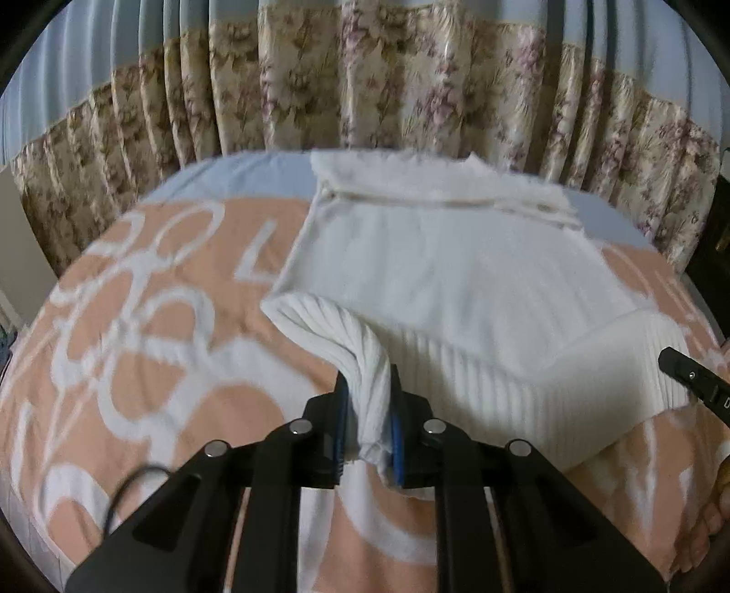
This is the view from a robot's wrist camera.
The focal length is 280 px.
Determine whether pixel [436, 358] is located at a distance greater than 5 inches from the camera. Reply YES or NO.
YES.
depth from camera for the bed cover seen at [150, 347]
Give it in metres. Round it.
Around 0.17 metres.
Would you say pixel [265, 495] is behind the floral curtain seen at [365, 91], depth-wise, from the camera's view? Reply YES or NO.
NO.
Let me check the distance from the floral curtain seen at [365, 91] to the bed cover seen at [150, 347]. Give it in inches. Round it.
Around 28 inches.
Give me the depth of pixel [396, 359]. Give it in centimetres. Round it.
Around 17 centimetres.
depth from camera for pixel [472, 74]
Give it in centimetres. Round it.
Around 51 centimetres.
